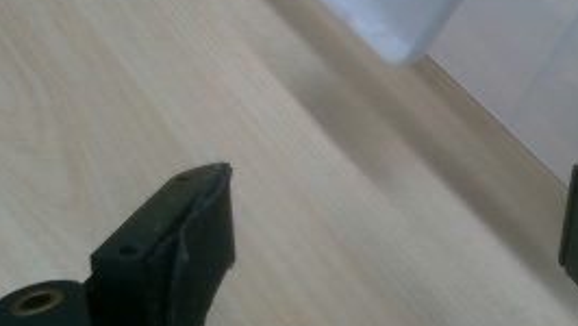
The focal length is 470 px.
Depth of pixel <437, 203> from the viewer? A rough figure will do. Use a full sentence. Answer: From the look of it, pixel <437, 203> is 18 cm from the camera.
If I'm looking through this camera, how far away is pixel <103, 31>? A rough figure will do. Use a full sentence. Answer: The range from the camera to pixel <103, 31> is 22 cm.
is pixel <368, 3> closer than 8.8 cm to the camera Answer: Nope
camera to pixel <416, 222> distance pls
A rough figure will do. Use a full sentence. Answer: Pixel <416, 222> lies at roughly 18 cm from the camera.
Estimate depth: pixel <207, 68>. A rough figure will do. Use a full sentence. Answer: In camera coordinates, pixel <207, 68> has a depth of 21 cm.
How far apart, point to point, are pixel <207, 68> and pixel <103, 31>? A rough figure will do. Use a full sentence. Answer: The actual distance between pixel <207, 68> and pixel <103, 31> is close to 5 cm.
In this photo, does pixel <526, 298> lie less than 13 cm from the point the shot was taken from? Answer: Nope
